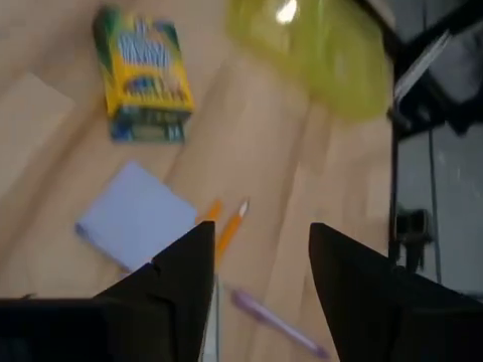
Q: Up or down, in the image from the gripper's camera, to point the fingers at the pinkish pen?
A: Down
Q: In the approach direction, what's the distance between the fingertips and the pinkish pen?
A: 15 centimeters
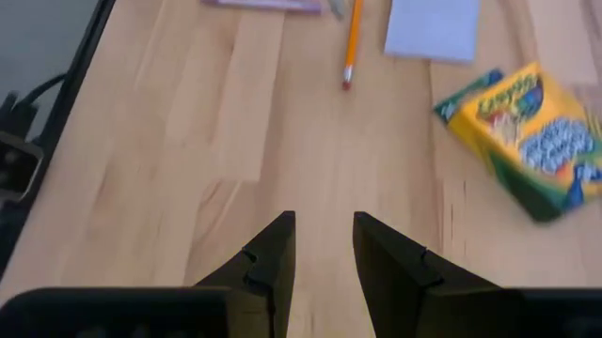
Q: Up or down, in the image from the gripper's camera, to point the fingers at the orange pencil?
A: Up
Q: In the approach direction, what's the distance between the fingertips and the orange pencil?
A: 22 centimeters
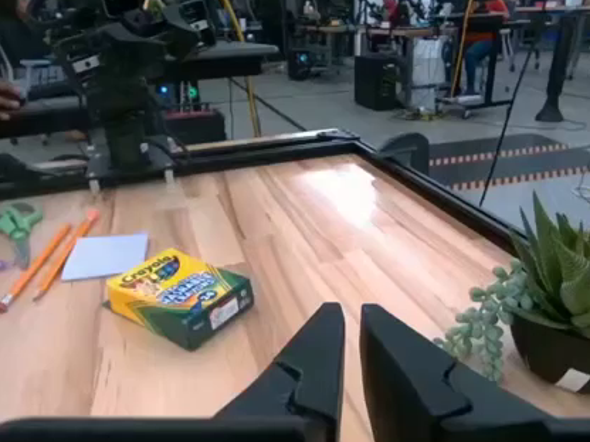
Q: In the approach direction, what's the distance between the fingertips and the crayon box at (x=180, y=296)?
A: 23 centimeters
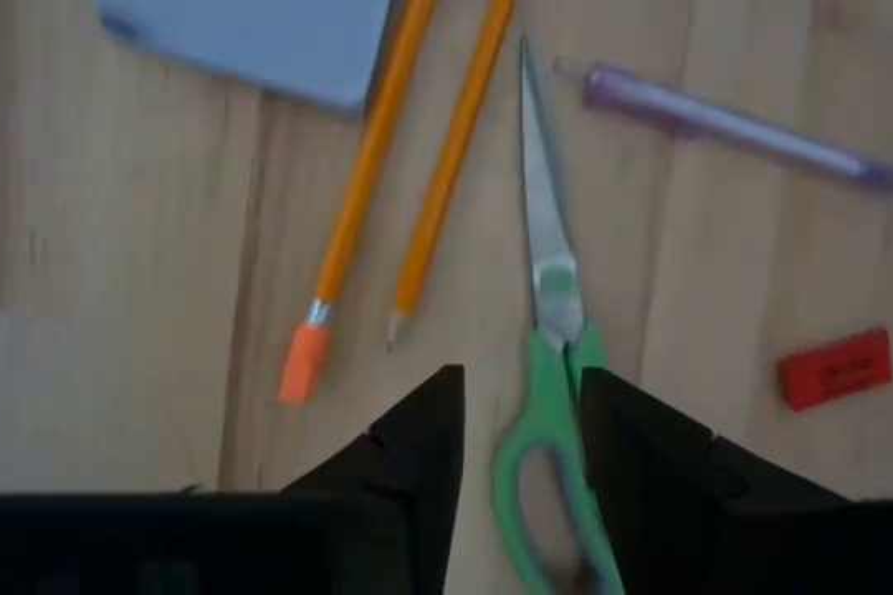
Q: In the approach direction, what's the distance between the fingertips and the pinkish pen?
A: 10 centimeters
